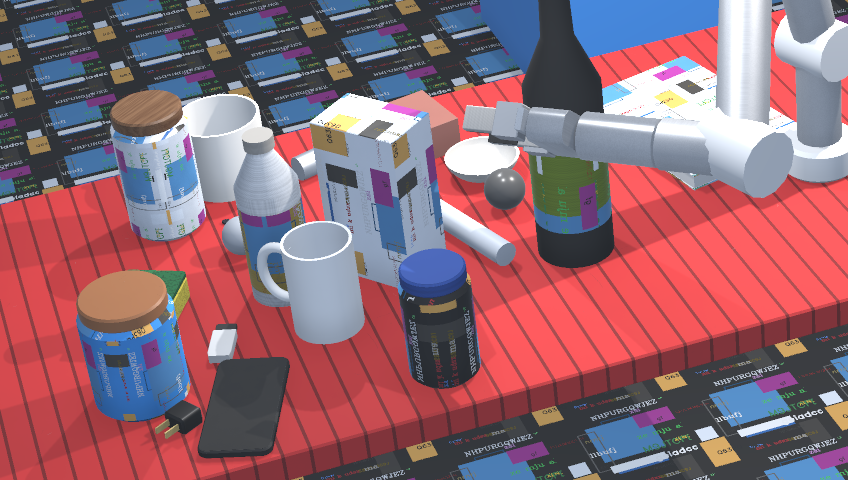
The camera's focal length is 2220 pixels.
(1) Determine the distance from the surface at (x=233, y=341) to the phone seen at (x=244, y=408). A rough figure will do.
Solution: 0.1 m
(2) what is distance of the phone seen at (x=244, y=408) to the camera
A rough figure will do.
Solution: 2.0 m
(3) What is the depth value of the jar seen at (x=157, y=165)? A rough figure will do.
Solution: 2.2 m
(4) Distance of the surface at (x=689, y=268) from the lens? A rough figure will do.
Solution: 2.2 m
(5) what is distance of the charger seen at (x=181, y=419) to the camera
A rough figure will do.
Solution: 2.0 m
